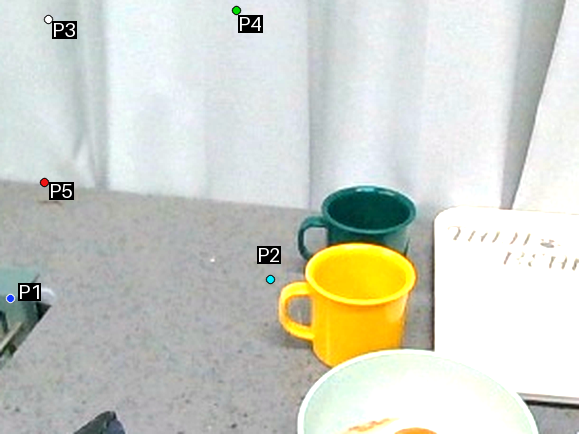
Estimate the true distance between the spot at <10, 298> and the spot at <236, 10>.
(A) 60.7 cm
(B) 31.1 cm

(B) 31.1 cm

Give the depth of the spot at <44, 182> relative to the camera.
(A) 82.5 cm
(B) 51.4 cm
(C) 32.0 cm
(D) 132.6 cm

(A) 82.5 cm

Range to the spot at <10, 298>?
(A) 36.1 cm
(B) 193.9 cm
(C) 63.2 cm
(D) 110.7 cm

(C) 63.2 cm

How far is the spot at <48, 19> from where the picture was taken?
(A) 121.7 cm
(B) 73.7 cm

(B) 73.7 cm

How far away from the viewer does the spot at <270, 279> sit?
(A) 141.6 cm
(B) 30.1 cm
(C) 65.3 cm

(C) 65.3 cm

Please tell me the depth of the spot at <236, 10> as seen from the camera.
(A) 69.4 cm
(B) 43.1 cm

(A) 69.4 cm

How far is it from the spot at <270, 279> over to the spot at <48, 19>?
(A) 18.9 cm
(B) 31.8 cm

(B) 31.8 cm

